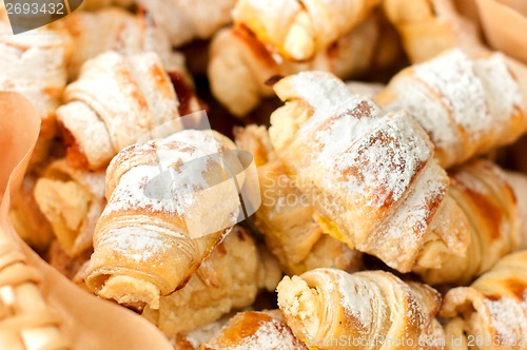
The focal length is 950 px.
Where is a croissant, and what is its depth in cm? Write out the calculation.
Pixel: (366, 173)
Opposite edges: (277, 82), (450, 257)
Apparent size = √((450 − 277)² + (257 − 82)²) = 246 px
Actual size ≈ 7.5 cm
Distance = focal length × actual size ÷ apparent size = 950 × 7.5 ÷ 246 = 29.0 cm
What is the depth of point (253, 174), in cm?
30.5
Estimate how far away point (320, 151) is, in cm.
29.0
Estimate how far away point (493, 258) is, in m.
0.327
